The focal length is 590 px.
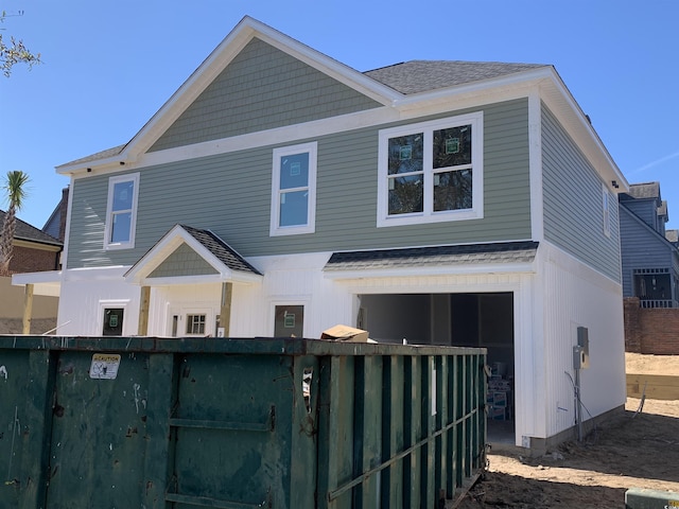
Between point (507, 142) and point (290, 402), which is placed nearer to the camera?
point (290, 402)

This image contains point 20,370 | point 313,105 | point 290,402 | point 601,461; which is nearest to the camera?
point 290,402

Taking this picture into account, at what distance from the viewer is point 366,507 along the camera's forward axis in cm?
362

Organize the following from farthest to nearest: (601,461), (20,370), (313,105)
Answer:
(313,105), (601,461), (20,370)

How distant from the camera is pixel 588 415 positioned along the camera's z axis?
1259 centimetres

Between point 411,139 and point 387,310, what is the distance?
4.05 metres

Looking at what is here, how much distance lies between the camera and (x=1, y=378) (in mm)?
3598

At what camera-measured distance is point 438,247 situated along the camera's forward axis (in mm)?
11016

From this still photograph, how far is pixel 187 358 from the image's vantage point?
310 cm

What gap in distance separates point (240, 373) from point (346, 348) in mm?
611

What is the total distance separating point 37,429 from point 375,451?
2020 mm

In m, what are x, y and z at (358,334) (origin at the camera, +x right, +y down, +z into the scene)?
(0.17, 0.73, 5.36)

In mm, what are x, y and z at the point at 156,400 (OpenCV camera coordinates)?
(-966, 770, 3090)

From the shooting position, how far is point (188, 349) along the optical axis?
9.95 feet

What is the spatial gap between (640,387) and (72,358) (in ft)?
68.4

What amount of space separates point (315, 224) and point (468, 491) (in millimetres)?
7046

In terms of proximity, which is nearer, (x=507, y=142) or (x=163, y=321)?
(x=507, y=142)

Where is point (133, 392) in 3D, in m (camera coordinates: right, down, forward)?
(-1.13, 0.75, 3.19)

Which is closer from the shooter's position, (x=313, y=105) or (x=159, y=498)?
(x=159, y=498)

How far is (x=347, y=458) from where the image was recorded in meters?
3.40

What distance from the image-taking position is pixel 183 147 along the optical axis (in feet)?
48.7

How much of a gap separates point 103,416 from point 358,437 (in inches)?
57.5

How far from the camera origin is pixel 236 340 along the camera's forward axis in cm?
290
